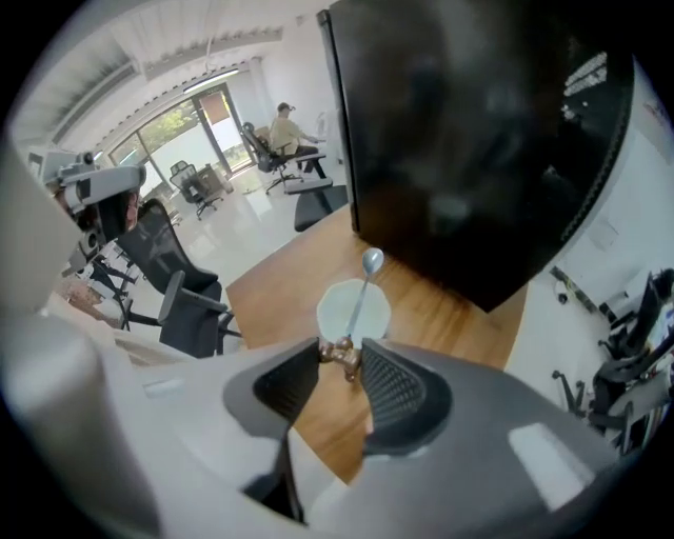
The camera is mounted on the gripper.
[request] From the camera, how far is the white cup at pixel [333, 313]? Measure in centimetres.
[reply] 23.2
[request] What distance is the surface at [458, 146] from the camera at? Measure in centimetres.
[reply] 12.3
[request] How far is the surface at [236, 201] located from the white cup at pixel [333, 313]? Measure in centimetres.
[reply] 327.1
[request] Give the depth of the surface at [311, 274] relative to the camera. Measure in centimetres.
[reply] 37.9
